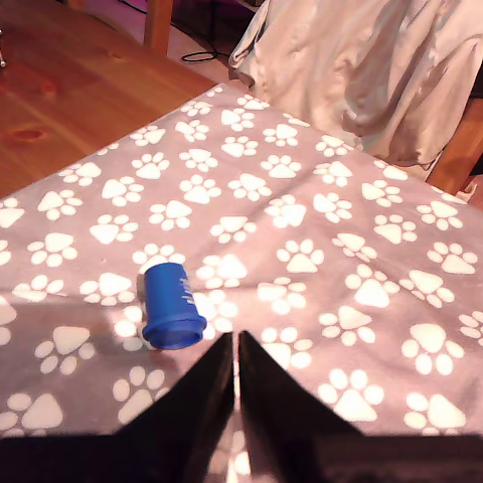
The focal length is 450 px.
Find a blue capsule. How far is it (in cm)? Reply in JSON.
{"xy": [170, 304], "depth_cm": 24.4}
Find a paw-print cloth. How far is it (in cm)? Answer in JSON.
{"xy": [373, 261], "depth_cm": 32.0}
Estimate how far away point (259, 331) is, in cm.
27.5
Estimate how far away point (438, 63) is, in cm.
43.3
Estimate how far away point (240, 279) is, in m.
0.303
